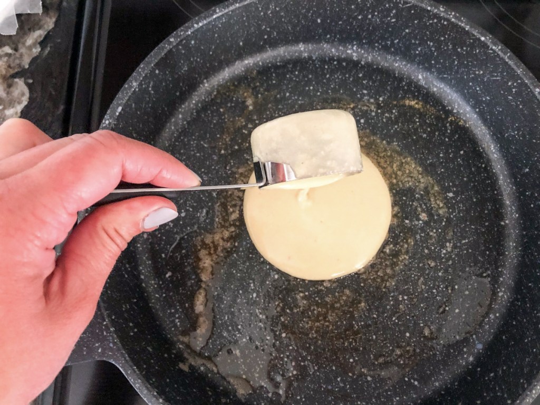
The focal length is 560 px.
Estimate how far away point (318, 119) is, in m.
0.314
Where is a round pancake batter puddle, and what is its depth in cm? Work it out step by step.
Location: (321, 224)
Opposite edges: (250, 236), (390, 213)
Apparent size = √((390 - 250)² + (236 - 213)²) = 142 px
Actual size ≈ 9.0 cm
Depth = focal length × actual size / apparent size = 560 × 9.0 / 142 = 35.5 cm
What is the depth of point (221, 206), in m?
0.358
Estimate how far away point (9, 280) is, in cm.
23.3
